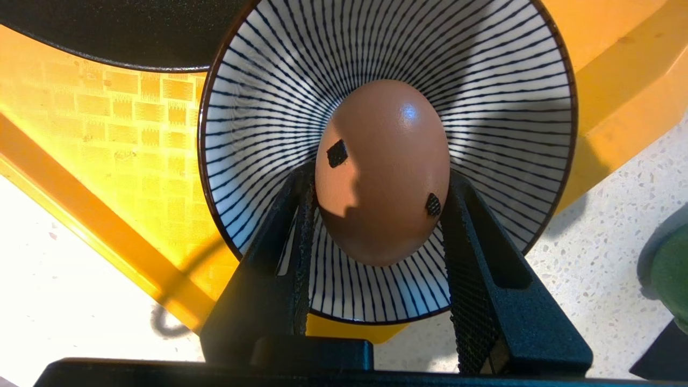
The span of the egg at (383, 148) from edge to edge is 1.6 in.
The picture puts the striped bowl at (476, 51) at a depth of 4.6 in.
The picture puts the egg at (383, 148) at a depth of 3.6 in.
